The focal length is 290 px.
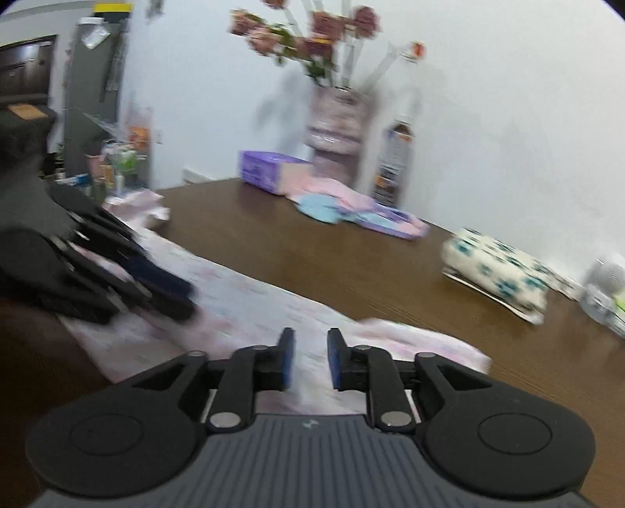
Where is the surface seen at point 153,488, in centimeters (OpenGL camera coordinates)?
(-2.7, -3.8, -3.3)

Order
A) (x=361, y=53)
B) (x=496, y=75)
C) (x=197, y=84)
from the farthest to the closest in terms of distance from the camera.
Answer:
(x=197, y=84) → (x=361, y=53) → (x=496, y=75)

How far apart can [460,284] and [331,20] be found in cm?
51.6

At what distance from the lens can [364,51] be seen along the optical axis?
579mm

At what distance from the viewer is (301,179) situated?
0.576 meters

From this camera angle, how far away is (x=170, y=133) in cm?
133.0

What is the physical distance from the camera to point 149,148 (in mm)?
1535

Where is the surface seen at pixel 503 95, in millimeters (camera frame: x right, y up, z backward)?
(385, 340, -420)

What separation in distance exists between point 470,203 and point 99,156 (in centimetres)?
228.1

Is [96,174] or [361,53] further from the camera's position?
[96,174]

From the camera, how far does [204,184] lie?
572 millimetres

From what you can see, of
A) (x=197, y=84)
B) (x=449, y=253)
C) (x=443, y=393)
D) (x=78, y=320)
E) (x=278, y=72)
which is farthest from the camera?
(x=197, y=84)

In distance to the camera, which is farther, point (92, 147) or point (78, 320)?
point (92, 147)

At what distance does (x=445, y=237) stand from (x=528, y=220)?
0.620 ft

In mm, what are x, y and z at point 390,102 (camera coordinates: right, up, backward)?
(184, 379, -590)

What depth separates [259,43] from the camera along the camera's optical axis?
46.6cm

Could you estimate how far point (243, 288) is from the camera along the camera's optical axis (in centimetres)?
26.2

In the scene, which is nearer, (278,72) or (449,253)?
(449,253)

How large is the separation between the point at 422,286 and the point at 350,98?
431 millimetres

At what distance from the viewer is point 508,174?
18.58 inches

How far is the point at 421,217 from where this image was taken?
24.87 inches

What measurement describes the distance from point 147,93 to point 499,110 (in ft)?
6.434

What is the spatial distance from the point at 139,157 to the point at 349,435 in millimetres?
1947
